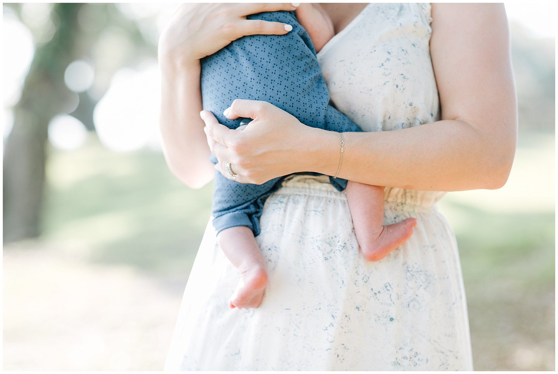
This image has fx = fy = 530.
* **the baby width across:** 7.9 inches
